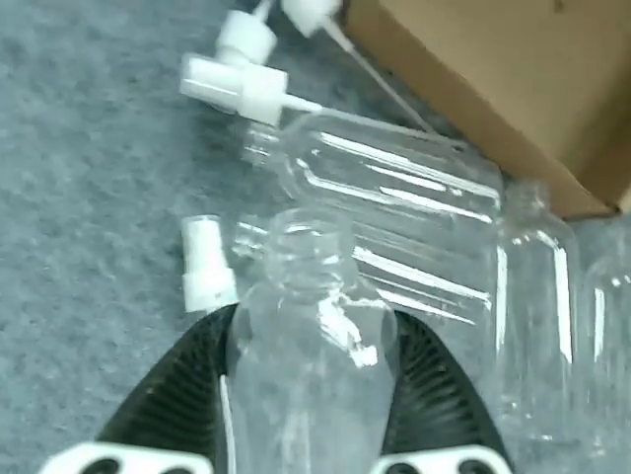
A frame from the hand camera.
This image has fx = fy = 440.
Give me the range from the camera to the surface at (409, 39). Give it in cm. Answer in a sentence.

From the viewpoint of this photo, the surface at (409, 39) is 19.6 cm away.

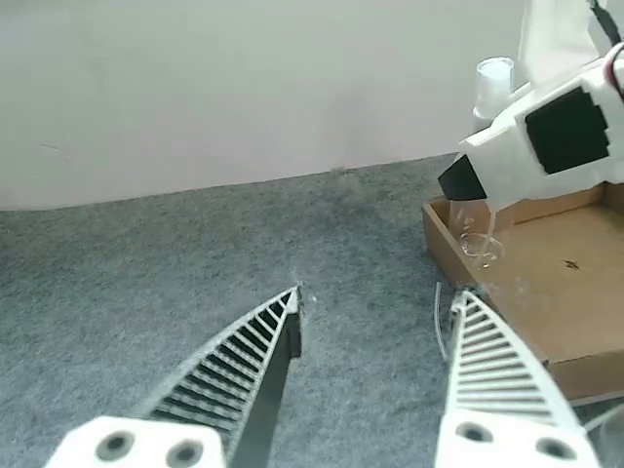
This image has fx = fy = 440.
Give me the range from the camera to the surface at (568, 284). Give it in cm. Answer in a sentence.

From the viewpoint of this photo, the surface at (568, 284) is 29.3 cm away.

